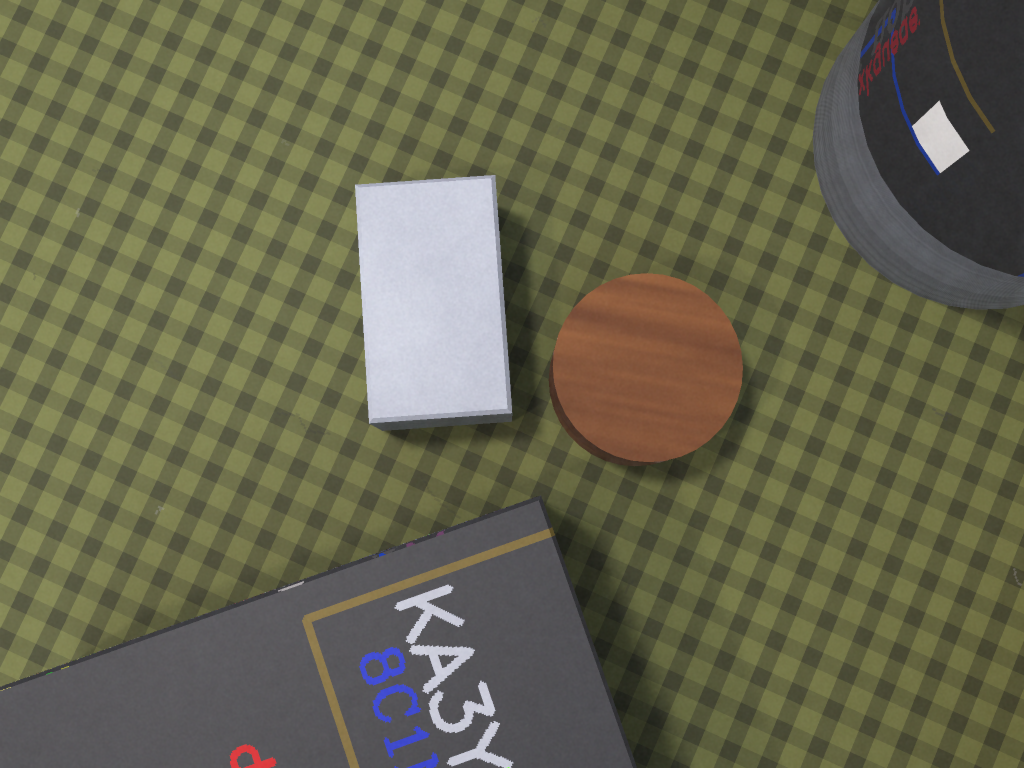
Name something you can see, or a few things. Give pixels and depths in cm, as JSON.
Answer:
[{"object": "cylinder", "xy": [645, 370], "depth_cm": 27.0}]

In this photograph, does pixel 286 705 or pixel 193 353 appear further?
pixel 193 353

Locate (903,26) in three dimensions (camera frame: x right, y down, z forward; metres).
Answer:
(0.080, -0.073, 0.235)

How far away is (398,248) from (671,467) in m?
0.090

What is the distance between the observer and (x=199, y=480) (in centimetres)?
29.7

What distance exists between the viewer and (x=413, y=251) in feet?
0.893

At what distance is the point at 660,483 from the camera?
0.973ft

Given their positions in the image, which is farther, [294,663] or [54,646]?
[54,646]

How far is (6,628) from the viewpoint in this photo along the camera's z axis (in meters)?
0.293

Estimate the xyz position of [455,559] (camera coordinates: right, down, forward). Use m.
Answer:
(-0.011, 0.035, 0.233)

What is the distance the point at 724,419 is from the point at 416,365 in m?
0.073

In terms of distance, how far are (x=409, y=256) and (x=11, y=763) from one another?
13.6cm

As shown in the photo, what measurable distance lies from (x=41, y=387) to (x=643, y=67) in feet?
0.585

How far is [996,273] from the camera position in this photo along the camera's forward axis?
0.867 ft

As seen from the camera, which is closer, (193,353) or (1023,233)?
(1023,233)

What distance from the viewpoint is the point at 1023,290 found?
0.900 feet

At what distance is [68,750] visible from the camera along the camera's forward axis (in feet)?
0.751

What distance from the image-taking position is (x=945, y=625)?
11.53 inches
